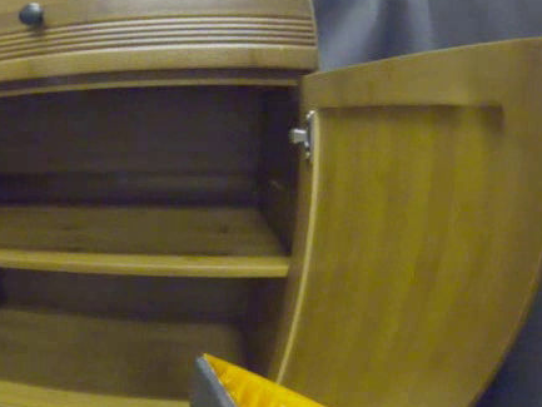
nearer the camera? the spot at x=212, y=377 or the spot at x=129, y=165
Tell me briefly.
That would be the spot at x=212, y=377.
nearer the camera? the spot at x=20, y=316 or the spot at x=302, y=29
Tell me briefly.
That would be the spot at x=302, y=29.
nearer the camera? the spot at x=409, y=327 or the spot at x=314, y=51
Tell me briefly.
That would be the spot at x=409, y=327.
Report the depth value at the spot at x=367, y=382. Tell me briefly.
0.281 metres from the camera.
